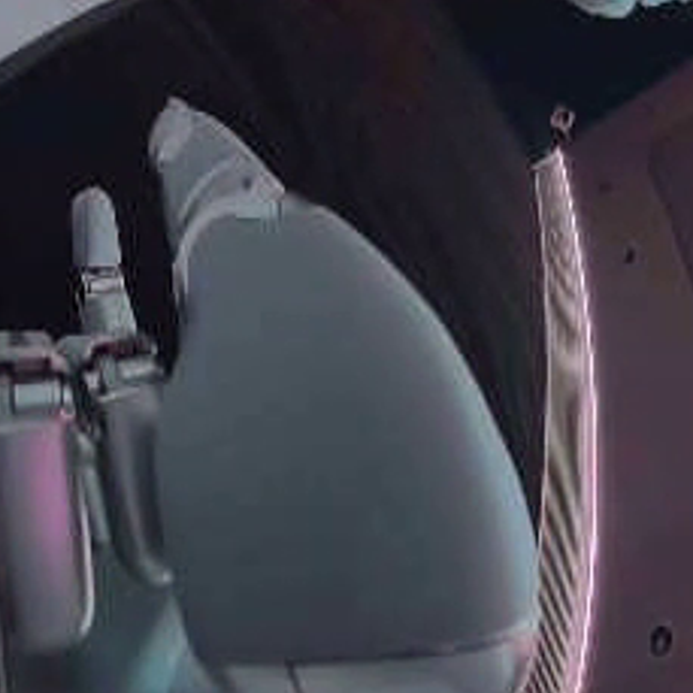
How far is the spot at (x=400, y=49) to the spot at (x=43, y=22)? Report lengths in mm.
I get 1555 mm.
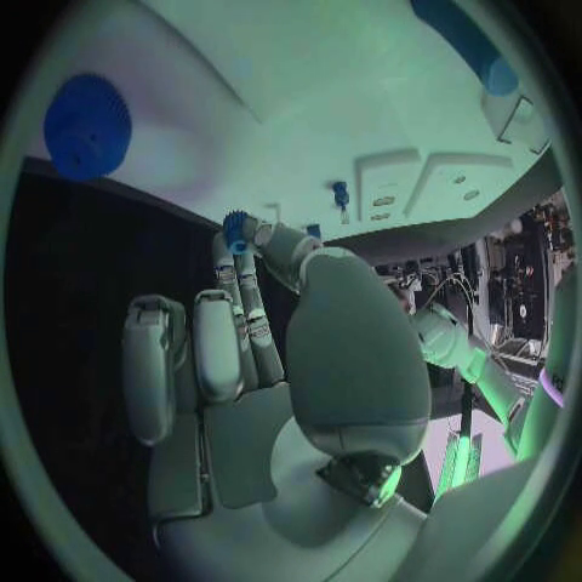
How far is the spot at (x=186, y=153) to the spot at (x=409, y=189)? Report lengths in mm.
I get 201 mm.
